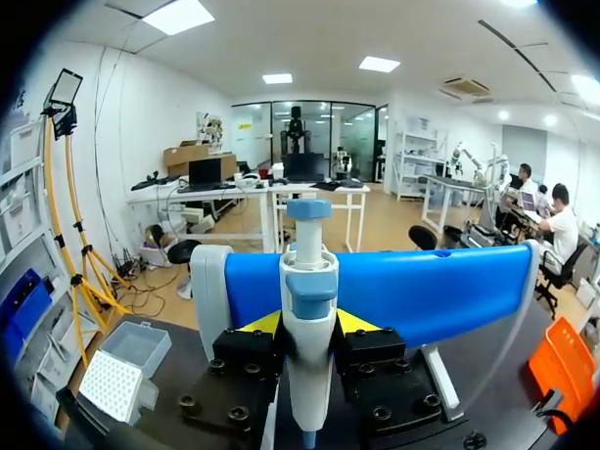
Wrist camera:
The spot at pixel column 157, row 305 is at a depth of 133.1 cm.
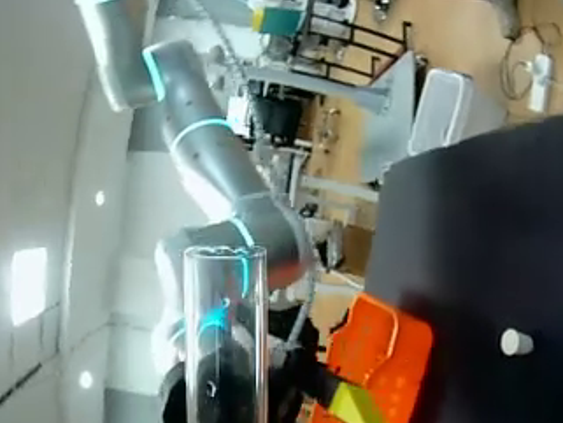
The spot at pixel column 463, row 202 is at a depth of 42.2 cm.
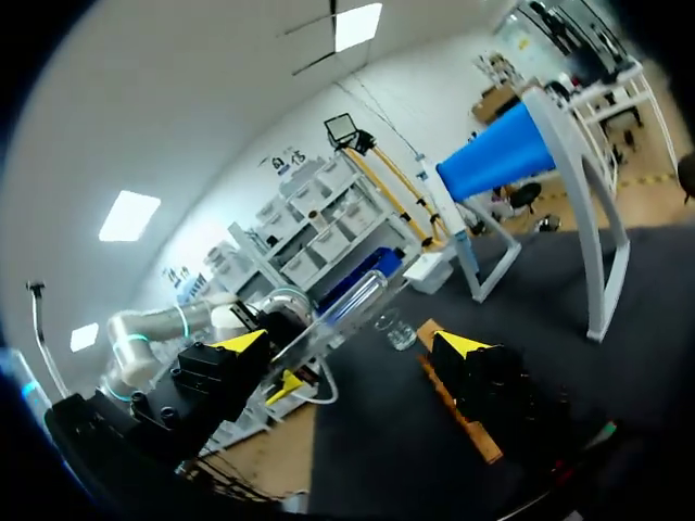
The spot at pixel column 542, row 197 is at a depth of 173.6 cm.
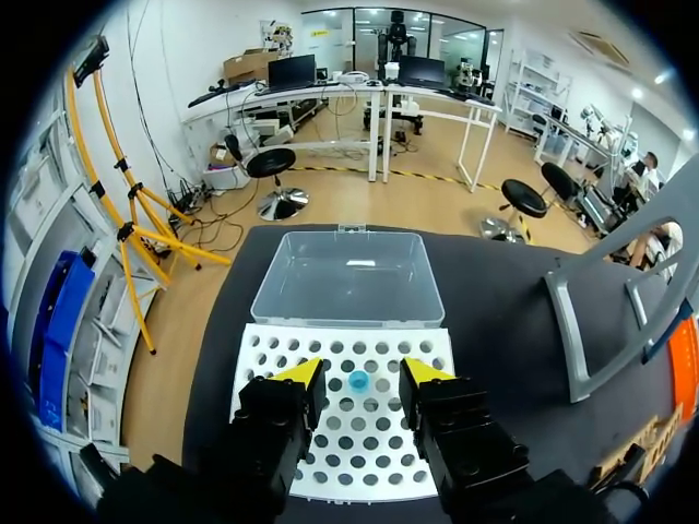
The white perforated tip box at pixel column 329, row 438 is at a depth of 9.8 cm.
